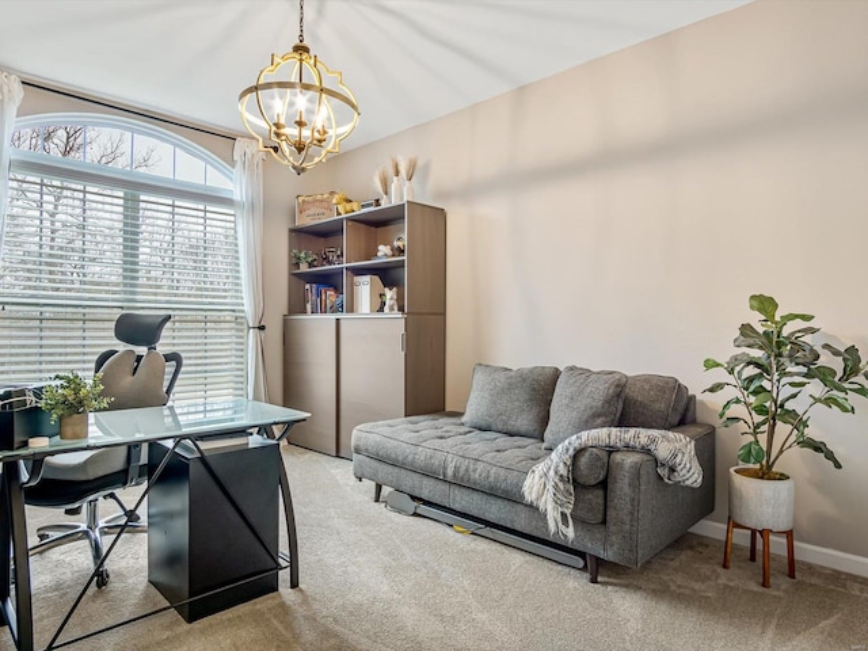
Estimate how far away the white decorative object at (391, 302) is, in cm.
410.9
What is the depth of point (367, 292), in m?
4.344
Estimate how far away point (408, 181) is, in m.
4.391
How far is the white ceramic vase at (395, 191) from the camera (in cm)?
428.5
